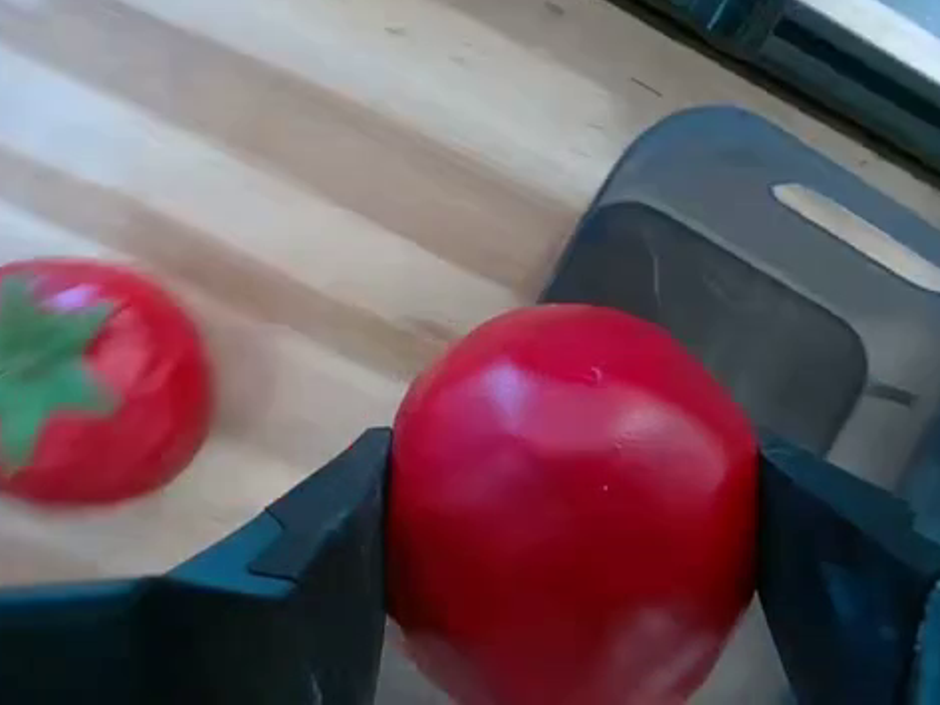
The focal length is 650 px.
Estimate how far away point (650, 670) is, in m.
0.088
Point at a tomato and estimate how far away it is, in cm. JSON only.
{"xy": [66, 409], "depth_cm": 15.1}
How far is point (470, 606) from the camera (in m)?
0.085
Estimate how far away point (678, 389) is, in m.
0.091
